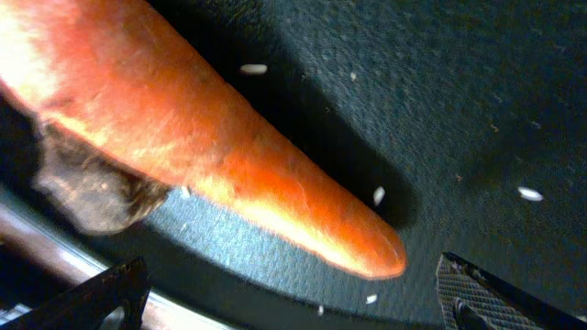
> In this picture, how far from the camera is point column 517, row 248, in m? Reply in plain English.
Along the camera's viewing axis, point column 517, row 248 is 0.12 m out.
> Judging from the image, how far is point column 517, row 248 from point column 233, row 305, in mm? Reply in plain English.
The segment joining point column 517, row 248 and point column 233, row 305 has a length of 143 mm.
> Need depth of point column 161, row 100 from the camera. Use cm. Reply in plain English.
Relative to the camera, point column 161, row 100 sits at a depth of 7 cm.
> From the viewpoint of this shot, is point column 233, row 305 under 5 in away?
No
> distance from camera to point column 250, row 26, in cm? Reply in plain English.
The camera sees point column 250, row 26 at a depth of 7 cm.
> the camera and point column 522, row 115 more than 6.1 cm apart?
Yes
